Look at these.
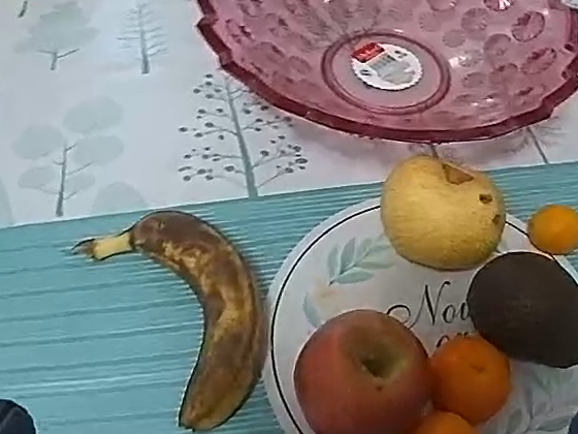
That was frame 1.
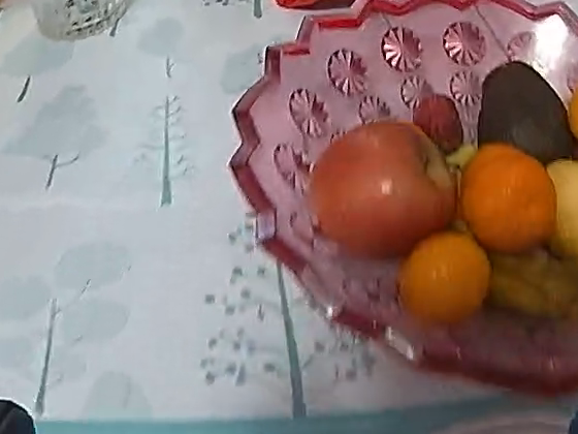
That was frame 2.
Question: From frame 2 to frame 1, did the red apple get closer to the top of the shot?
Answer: no

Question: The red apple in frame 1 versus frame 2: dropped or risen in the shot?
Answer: dropped

